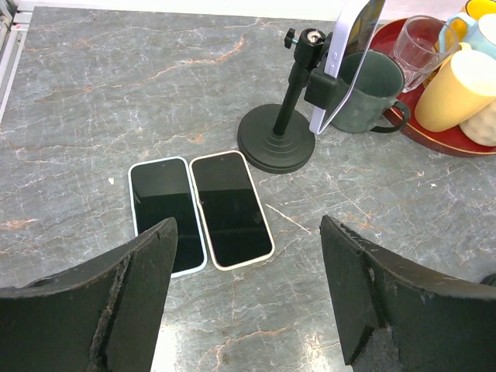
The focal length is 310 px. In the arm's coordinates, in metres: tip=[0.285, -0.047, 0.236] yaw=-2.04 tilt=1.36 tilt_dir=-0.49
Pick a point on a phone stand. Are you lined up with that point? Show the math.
Phone stand: at (276, 141)
Where the gripper would land, going straight down: (228, 293)
Error right in the image ≈ 0.057 m
Error up in the image ≈ 0.197 m
Image right, in the arm's axes = (cos(yaw), sin(yaw)) = (cos(-2.04), sin(-2.04)) = (-0.452, -0.892)
Image up, in the arm's axes = (-sin(yaw), cos(yaw)) = (0.892, -0.452)
Move = error right × image right + error up × image up = 0.057 × (-0.452, -0.892) + 0.197 × (0.892, -0.452) = (0.150, -0.140) m
New position = tip + move = (0.285, -0.047) + (0.150, -0.140) = (0.435, -0.187) m
Length of the move = √(0.150² + (-0.140)²) = 0.205 m
Lined up (within 0.02 m)? 0.205 ≥ 0.02, so no
